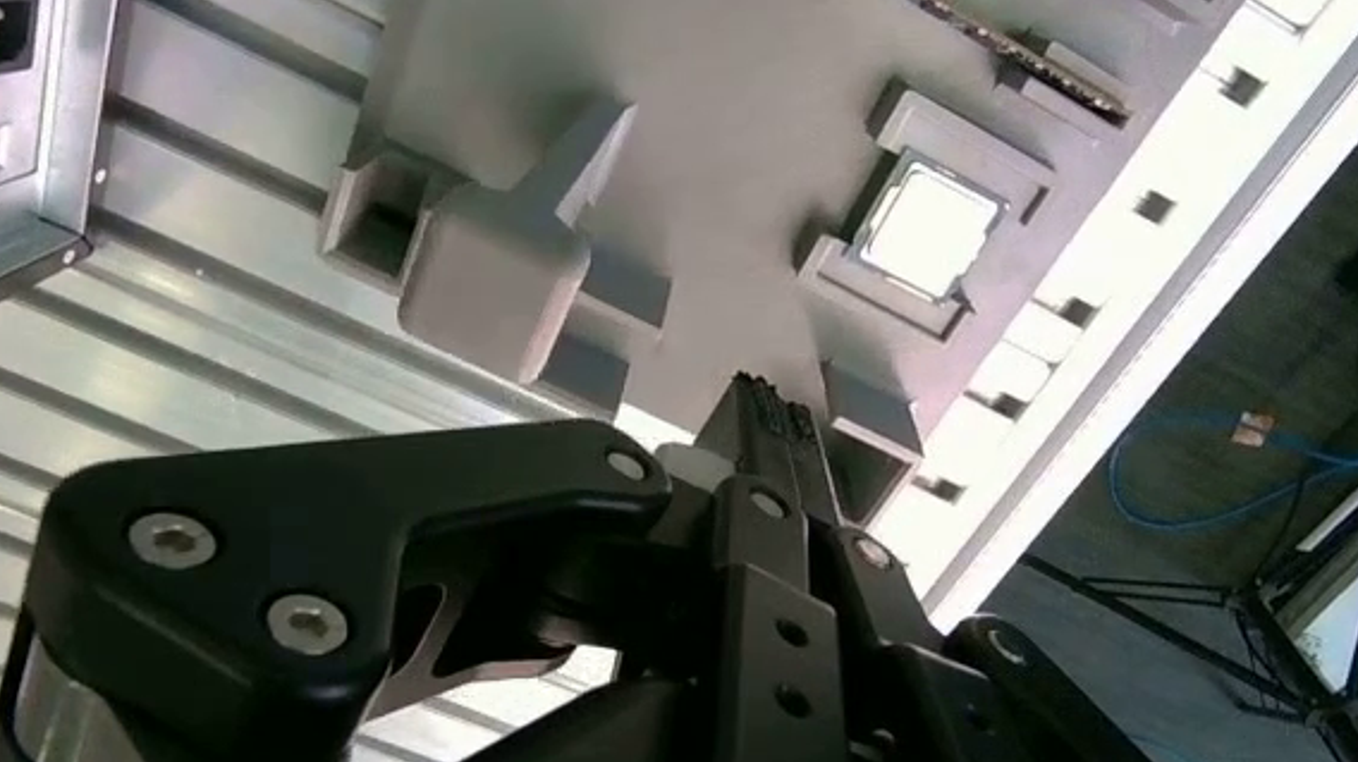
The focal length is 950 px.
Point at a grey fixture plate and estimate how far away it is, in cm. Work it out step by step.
Position in the image: (773, 70)
Edge pixels: (335, 185), (1110, 185)
Span in pixels = 1110 − 335 = 775 px
Physical span ≈ 23.3 cm
Depth = focal length × physical span / span in pixels = 950 × 23.3 / 775 = 28.6 cm
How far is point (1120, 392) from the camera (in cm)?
33.6
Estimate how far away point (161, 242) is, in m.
0.323
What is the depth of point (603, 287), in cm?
28.9
